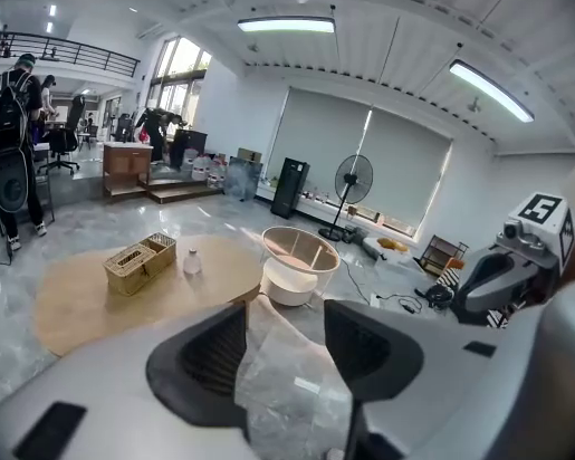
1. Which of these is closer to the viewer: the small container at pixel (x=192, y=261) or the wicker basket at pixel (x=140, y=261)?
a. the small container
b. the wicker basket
b
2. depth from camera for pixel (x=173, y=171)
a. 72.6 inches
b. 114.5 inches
b
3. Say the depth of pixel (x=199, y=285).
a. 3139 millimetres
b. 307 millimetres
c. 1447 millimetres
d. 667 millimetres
d
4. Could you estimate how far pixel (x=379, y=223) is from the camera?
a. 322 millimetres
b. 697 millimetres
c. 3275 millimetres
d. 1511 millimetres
c
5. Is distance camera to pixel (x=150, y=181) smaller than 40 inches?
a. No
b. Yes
a
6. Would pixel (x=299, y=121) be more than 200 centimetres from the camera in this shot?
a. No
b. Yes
b
